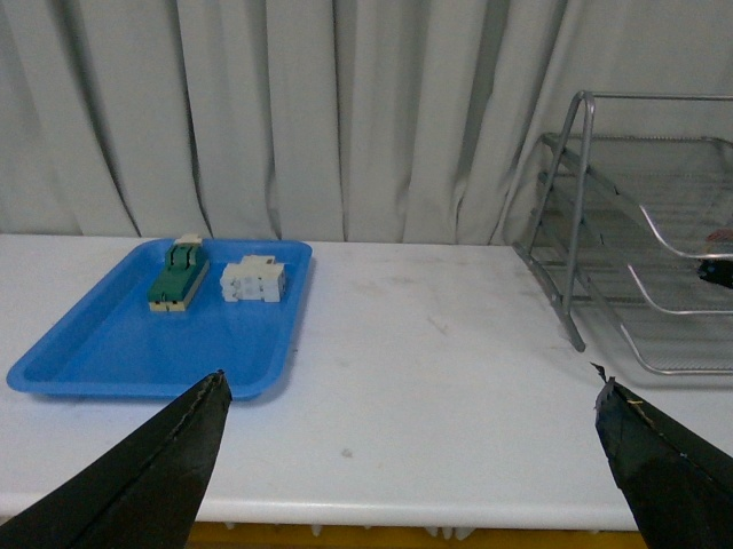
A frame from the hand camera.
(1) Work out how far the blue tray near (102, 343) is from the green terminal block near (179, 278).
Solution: 4.7 inches or so.
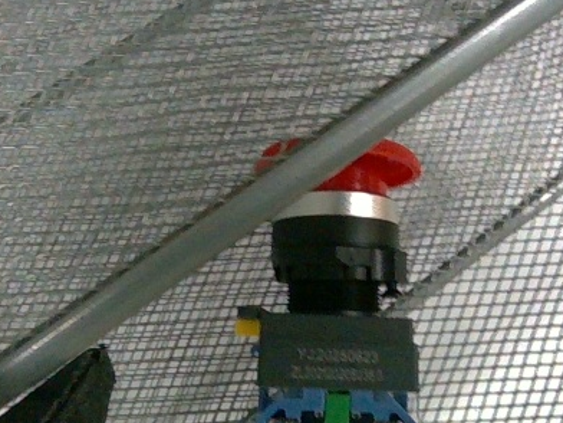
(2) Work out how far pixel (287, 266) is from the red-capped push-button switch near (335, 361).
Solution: 0.9 inches or so.
